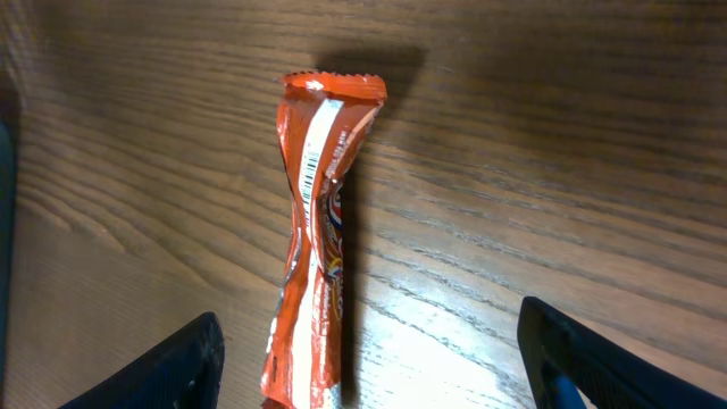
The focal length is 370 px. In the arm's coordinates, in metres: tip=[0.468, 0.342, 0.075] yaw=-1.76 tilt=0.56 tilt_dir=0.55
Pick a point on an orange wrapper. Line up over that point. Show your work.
Orange wrapper: pixel (332, 102)
Spot straight below the gripper: (428, 277)
Error right in the image ≈ -0.029 m
Error up in the image ≈ 0.073 m
Image right, in the arm's axes = (cos(yaw), sin(yaw)) = (cos(-1.76), sin(-1.76)) = (-0.188, -0.982)
Image up, in the arm's axes = (-sin(yaw), cos(yaw)) = (0.982, -0.188)
Move = error right × image right + error up × image up = -0.029 × (-0.188, -0.982) + 0.073 × (0.982, -0.188) = (0.077, 0.015) m
New position = tip + move = (0.468, 0.342) + (0.077, 0.015) = (0.545, 0.357) m
Length of the move = √(0.077² + 0.015²) = 0.078 m
Lined up already (within 0.02 m)? 0.078 ≥ 0.02, so no
